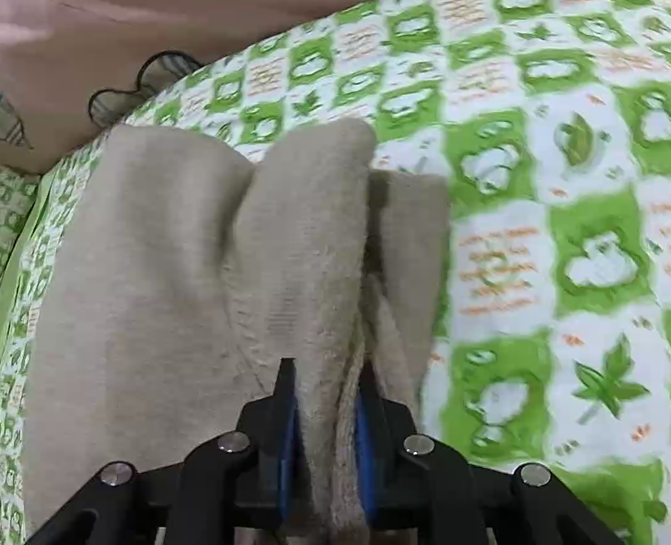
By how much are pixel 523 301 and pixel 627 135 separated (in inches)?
3.36

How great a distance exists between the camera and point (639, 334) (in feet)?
0.308

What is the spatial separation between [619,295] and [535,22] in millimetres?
168

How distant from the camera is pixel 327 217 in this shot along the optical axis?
0.132 metres

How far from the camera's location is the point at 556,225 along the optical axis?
0.411 feet

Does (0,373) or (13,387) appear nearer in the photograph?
(13,387)

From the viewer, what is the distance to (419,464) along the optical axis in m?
0.072

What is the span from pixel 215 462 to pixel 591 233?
0.137 meters

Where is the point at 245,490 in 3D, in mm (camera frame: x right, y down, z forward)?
(-17, 43, 65)

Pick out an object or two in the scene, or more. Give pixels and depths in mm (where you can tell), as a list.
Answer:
- beige fleece garment (178,260)
- green-checked bed sheet (610,210): 114 mm

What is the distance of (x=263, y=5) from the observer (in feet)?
0.883

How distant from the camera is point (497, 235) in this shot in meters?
0.139

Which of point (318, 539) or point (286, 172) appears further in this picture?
point (286, 172)

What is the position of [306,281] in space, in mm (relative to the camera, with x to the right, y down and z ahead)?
(-9, 3, 125)

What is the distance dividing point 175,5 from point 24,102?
0.316m

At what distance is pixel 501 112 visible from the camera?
15.1cm

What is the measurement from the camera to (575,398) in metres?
0.099

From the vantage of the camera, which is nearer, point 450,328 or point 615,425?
point 615,425
